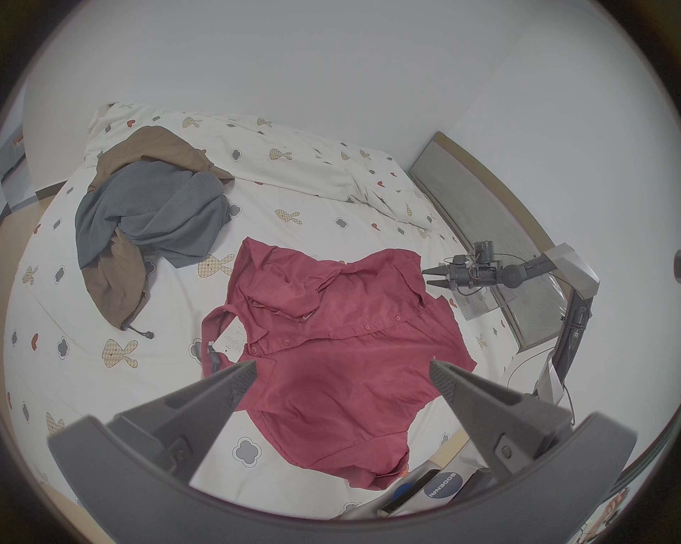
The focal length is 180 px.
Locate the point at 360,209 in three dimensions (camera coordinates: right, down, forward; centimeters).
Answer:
(7.9, -24.7, 69.5)

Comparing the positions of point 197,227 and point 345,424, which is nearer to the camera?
point 345,424

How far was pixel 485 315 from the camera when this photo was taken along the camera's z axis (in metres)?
0.677

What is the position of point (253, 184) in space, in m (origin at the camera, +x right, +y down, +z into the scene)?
(-0.285, -0.290, 0.534)

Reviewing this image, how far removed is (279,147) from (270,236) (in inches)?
15.98

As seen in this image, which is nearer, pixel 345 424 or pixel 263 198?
pixel 345 424

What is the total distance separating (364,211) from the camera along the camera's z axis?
702 mm

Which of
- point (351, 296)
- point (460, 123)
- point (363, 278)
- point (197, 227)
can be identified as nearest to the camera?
point (197, 227)

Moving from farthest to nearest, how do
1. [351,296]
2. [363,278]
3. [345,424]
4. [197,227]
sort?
[363,278] → [351,296] → [197,227] → [345,424]

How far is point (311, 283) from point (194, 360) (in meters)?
0.254

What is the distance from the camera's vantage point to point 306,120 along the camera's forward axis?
31.24 inches

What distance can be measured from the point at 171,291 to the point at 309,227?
38.0 centimetres

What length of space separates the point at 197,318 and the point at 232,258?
149 mm

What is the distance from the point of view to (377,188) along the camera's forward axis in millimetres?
723

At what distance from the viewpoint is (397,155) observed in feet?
3.838

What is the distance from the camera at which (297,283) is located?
0.347m

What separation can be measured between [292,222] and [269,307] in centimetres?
28.2

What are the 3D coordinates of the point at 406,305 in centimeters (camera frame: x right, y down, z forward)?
(18.3, 9.0, 49.0)

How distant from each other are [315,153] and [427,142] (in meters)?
0.973

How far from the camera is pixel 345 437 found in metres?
0.228

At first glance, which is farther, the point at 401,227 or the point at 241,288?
the point at 401,227

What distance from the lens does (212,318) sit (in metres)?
0.261

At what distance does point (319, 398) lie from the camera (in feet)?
0.902
